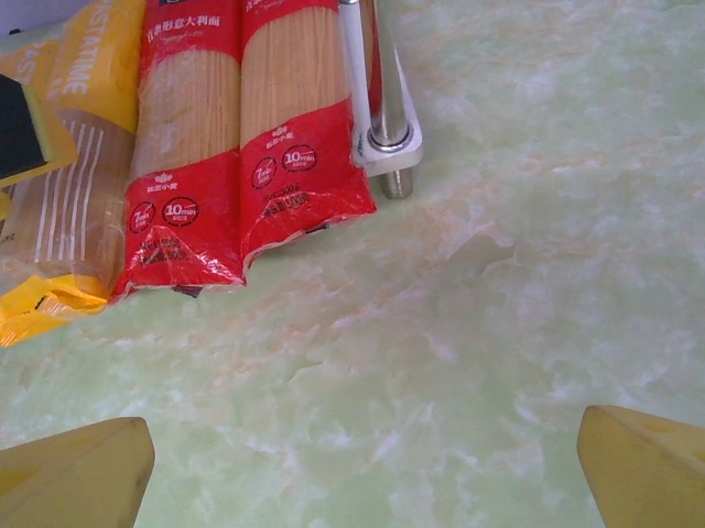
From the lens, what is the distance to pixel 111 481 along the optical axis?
3.16 inches

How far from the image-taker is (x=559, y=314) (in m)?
0.287

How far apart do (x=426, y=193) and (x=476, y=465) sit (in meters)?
0.199

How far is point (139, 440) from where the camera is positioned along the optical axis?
9.0cm

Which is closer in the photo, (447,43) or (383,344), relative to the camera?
(383,344)

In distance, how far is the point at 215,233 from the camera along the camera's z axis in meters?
0.257

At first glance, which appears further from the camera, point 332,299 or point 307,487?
point 332,299

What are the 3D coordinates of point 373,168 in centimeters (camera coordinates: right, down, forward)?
(1.2, -6.5, 29.2)

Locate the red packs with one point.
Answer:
(188, 166)

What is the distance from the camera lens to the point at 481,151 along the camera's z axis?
350 millimetres

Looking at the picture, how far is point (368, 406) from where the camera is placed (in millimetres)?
285

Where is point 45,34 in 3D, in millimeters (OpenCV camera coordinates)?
(-392, -291, 537)

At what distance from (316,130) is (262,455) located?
21.3 cm

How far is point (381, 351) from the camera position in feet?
0.979

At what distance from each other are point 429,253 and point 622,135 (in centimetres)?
18.1

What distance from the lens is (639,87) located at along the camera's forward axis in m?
0.349

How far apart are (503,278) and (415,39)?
10.27 inches

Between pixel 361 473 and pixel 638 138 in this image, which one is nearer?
pixel 361 473
